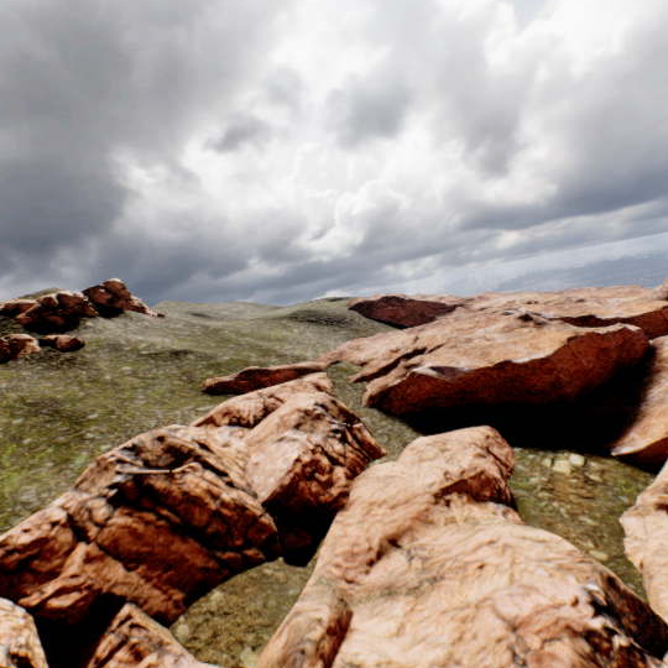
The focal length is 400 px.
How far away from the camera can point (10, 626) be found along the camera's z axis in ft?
61.4

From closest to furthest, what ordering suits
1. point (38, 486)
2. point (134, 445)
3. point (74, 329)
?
point (134, 445), point (38, 486), point (74, 329)

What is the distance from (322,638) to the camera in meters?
19.9

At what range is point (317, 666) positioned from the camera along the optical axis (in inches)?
744

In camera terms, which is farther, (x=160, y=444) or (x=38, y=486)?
(x=38, y=486)

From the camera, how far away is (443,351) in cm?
5515

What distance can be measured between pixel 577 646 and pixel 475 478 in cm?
1544

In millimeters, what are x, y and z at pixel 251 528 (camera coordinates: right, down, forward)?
(-5742, 13494, 27899)

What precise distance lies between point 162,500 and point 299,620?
1149cm

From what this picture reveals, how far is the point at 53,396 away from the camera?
156 ft

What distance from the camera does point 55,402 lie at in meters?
46.2

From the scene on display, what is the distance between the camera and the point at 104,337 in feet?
215

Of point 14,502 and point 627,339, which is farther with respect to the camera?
point 627,339

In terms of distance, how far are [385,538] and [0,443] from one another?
37.3 m

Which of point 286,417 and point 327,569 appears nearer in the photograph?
point 327,569

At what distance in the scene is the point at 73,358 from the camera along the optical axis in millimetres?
57592

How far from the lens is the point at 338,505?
3139cm

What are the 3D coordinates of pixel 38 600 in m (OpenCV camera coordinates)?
(-15.35, 13.84, 20.84)

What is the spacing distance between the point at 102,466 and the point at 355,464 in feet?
64.5

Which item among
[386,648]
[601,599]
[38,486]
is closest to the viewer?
[601,599]

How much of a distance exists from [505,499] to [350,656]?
714 inches

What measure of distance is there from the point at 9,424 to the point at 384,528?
39.9 m

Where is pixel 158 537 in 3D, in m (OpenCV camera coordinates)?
(-10.85, 12.56, 24.77)
